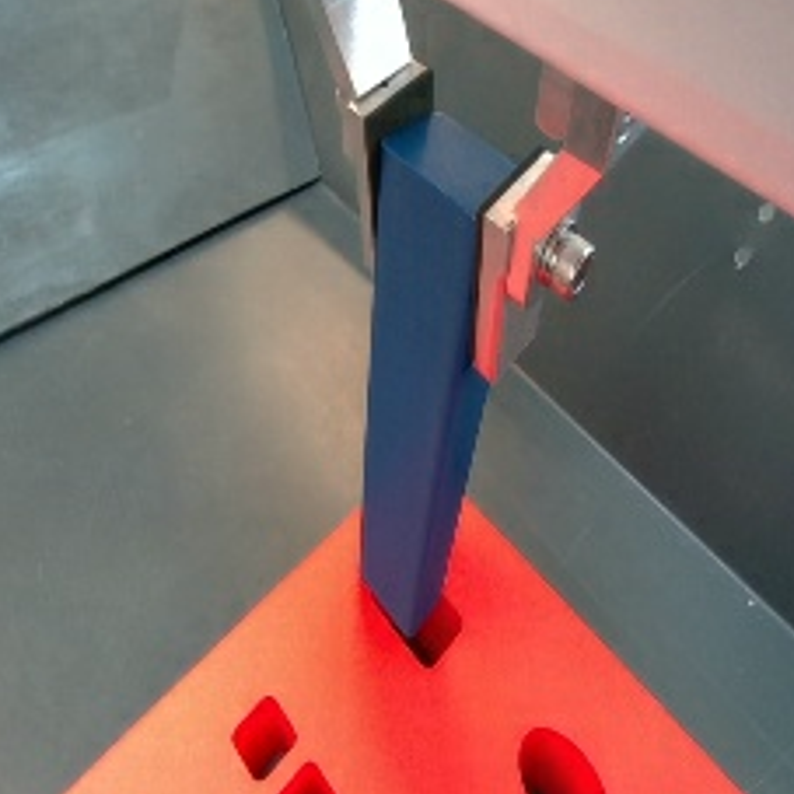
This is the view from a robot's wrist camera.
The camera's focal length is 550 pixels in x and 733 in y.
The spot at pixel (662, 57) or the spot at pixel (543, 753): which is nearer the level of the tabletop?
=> the spot at pixel (543, 753)
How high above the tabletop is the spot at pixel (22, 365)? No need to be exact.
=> 0.00 meters
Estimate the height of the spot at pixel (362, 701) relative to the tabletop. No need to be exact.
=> 0.05 meters
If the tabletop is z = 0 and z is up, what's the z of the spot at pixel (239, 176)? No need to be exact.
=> 0.02 meters
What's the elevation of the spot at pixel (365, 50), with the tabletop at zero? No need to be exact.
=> 0.21 meters
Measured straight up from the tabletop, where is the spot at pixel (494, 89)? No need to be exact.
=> 0.11 meters
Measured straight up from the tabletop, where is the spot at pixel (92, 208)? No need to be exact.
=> 0.03 meters
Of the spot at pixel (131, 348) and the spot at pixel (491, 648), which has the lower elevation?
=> the spot at pixel (131, 348)
